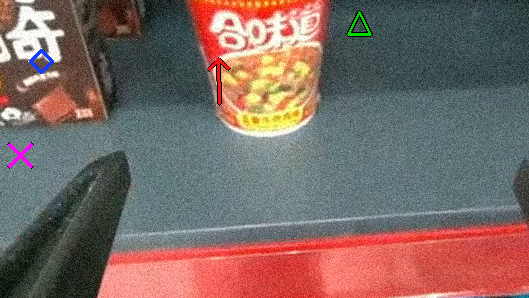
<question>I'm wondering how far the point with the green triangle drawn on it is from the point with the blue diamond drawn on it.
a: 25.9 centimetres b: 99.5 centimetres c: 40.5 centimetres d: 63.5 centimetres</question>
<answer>a</answer>
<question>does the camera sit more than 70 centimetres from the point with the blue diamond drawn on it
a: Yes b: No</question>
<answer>b</answer>
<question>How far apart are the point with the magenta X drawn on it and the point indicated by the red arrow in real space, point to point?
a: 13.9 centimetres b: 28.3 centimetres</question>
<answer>a</answer>
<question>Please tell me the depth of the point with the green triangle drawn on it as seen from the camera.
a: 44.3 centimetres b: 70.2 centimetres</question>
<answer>a</answer>
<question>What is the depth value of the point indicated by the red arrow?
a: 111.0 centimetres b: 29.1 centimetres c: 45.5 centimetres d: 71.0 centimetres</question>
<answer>b</answer>
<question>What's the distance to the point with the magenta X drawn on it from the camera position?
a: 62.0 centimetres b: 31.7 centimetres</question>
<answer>b</answer>
